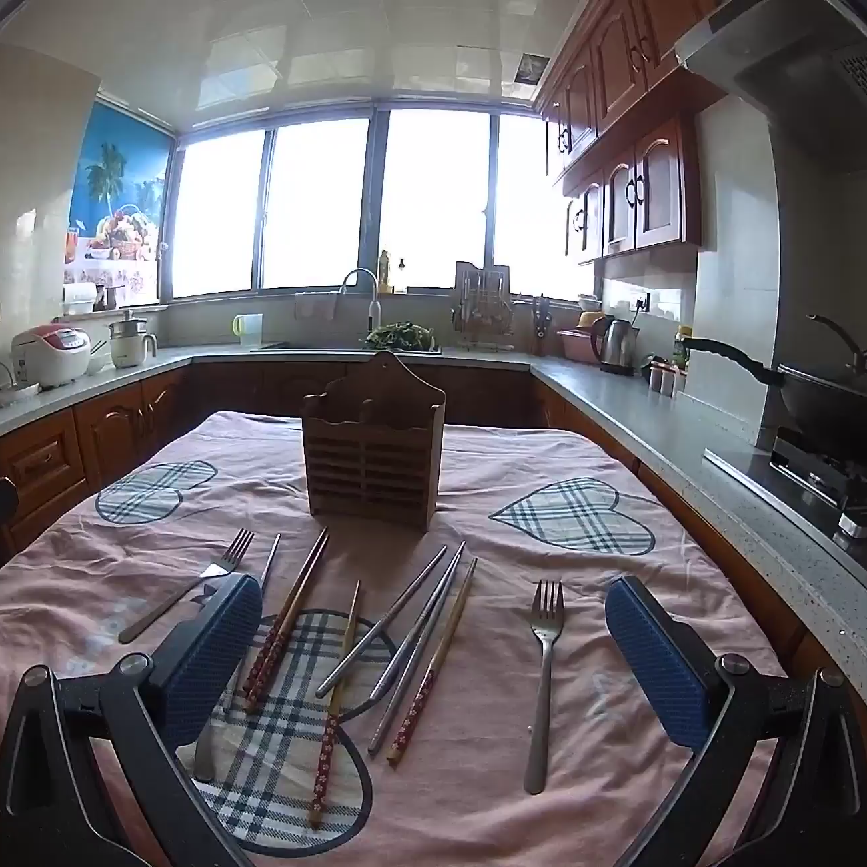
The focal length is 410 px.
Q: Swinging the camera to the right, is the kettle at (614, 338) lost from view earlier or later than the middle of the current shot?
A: later
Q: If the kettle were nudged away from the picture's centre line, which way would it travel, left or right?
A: right
